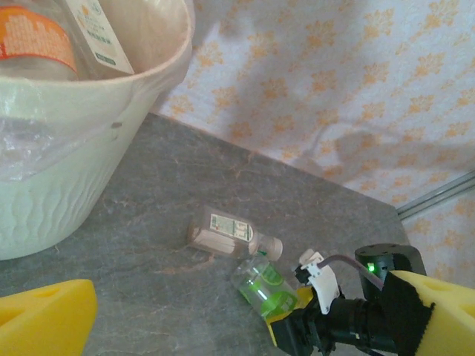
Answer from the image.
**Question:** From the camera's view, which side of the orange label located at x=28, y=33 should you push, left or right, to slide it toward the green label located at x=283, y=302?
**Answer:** left

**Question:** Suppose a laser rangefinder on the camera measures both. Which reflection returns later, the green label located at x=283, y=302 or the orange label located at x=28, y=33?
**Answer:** the green label

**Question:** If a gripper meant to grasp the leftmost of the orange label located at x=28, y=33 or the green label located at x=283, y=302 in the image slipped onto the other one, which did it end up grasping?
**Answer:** the green label

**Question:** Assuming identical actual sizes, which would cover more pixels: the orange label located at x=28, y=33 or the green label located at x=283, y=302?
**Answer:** the orange label

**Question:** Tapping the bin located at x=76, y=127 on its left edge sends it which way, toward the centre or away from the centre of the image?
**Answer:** toward the centre

